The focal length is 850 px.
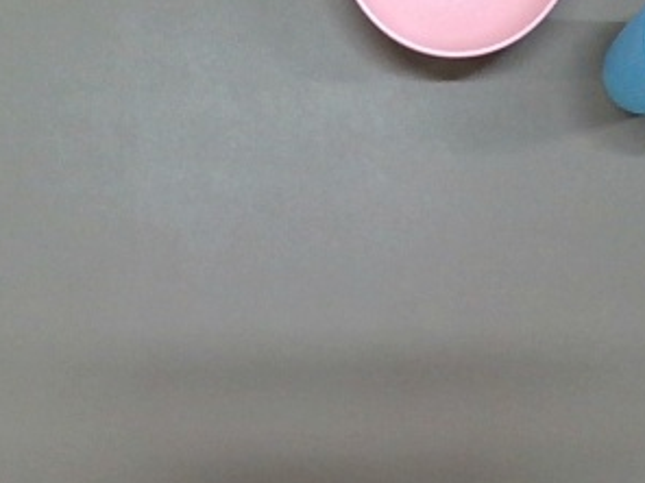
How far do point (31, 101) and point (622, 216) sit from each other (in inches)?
15.30

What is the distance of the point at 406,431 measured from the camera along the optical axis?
1.837 ft

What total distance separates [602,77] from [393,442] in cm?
27.1

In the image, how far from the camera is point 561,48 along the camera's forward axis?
55.5 centimetres

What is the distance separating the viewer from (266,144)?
21.78 inches

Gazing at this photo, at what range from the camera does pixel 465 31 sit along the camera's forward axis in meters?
0.531

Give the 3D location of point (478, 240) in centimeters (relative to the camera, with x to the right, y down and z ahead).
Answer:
(10.1, 0.1, 55.8)

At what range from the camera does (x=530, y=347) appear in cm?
56.0

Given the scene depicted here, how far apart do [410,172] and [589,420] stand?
0.674ft

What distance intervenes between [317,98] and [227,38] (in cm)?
6.8

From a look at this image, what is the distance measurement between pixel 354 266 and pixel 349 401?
90 mm

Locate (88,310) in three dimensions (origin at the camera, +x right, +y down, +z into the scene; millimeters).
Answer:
(-155, 46, 554)

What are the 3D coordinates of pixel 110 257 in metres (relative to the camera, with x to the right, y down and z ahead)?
(-0.140, 0.011, 0.553)

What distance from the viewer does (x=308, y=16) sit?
1.810 feet

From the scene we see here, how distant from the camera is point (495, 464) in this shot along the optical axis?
0.562 m

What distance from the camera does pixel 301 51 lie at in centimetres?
55.2

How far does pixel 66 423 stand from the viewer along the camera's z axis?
0.555 meters

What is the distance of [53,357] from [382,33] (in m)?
0.301
